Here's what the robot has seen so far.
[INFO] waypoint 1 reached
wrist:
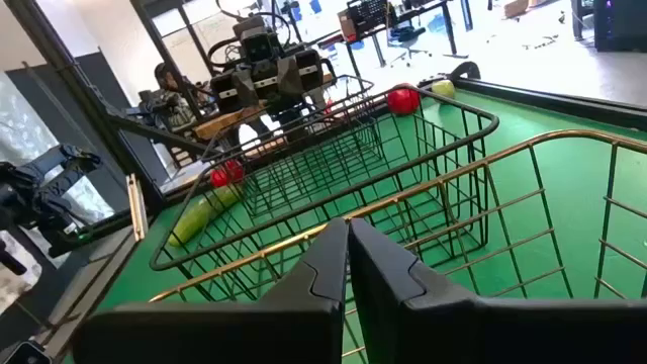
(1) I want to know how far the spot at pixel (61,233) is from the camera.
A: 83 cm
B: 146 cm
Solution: A
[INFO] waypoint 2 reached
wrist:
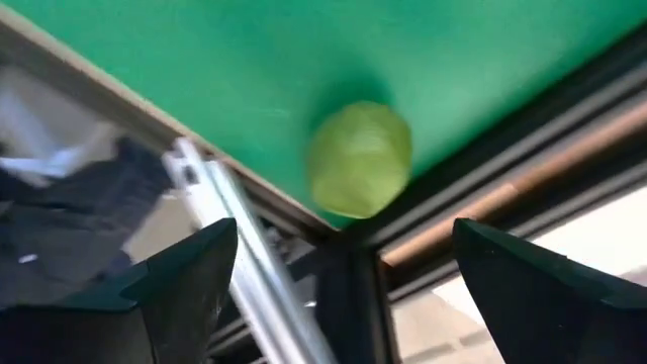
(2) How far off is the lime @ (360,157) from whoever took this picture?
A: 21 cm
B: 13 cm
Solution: B
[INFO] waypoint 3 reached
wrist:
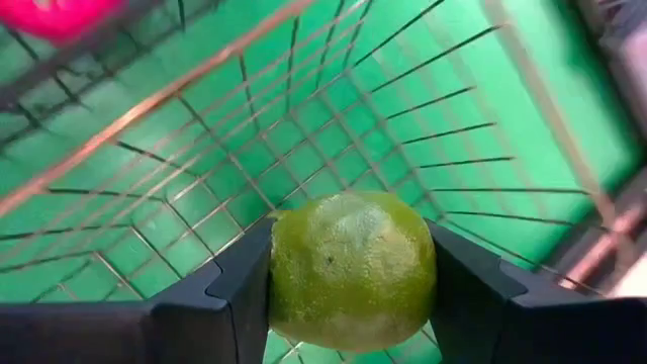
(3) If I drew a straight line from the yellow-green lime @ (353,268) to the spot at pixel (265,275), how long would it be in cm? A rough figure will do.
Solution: 2 cm
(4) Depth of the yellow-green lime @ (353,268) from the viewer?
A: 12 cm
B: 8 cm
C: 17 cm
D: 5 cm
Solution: B
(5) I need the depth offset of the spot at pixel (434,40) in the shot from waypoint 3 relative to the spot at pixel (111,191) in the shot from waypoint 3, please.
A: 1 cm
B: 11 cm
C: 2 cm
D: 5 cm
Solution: D
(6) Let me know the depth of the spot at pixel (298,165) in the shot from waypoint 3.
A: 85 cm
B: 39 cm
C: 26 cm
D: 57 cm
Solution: C
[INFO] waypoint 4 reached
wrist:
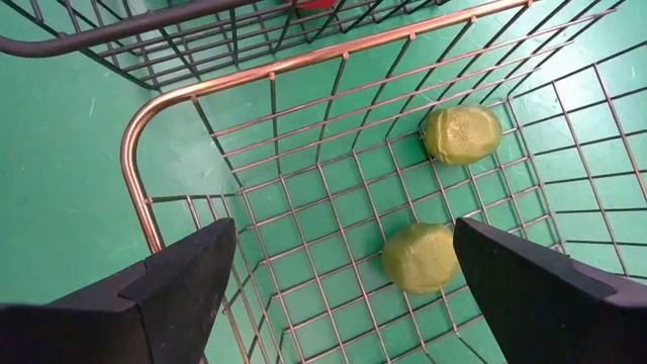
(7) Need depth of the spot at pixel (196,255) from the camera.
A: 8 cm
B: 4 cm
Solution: A
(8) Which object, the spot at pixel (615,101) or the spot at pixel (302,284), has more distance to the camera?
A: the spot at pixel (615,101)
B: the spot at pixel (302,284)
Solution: A
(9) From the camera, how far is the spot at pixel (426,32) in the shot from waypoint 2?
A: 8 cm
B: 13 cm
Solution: B
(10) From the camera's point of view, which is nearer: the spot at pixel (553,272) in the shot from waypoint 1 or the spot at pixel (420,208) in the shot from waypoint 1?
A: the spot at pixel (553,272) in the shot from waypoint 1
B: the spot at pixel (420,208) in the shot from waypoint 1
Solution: A
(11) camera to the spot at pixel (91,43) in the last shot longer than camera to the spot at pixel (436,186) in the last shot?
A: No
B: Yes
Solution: A
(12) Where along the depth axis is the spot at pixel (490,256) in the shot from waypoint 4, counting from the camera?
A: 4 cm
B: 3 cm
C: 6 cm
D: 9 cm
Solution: D
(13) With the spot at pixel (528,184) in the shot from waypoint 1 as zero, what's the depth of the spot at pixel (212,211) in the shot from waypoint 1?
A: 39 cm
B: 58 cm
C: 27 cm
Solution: C
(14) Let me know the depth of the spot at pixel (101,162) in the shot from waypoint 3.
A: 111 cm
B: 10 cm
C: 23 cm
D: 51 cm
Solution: C
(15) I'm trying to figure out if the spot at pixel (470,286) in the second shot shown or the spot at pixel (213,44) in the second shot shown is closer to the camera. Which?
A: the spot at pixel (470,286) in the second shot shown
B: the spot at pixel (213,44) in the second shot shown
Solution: A
